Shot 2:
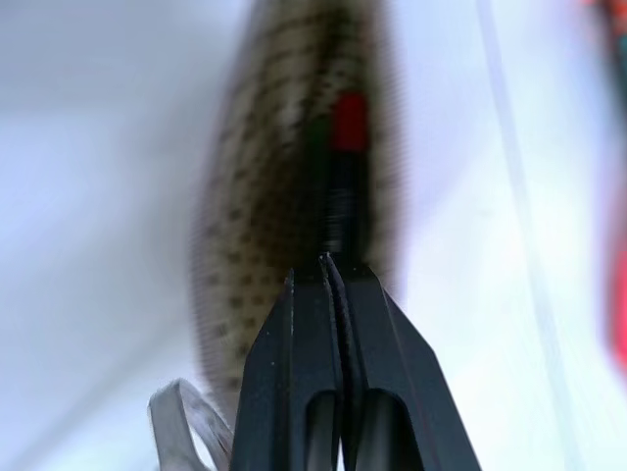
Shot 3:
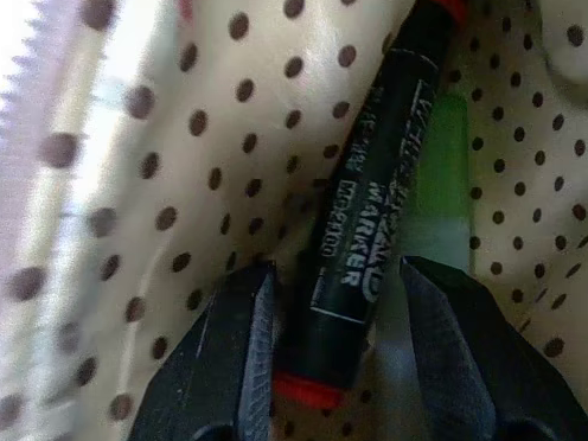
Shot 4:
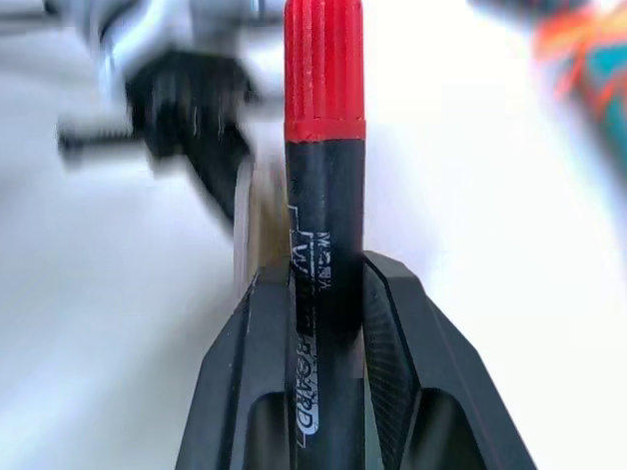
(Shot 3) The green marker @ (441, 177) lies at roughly 0.117 metres from the camera.
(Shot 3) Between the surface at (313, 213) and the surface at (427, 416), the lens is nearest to the surface at (427, 416).
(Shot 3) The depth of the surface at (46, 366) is 0.064 metres.
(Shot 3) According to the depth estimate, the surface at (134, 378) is 0.076 metres from the camera.
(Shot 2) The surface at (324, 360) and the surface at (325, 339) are 0.004 metres apart.
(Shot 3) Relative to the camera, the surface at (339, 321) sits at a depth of 0.096 metres.
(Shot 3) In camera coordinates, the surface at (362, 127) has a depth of 0.102 metres.
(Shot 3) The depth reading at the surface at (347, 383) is 0.095 metres.
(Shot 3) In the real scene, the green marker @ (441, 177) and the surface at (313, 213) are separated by 0.036 metres, point to point.
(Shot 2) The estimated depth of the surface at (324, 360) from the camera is 0.061 metres.
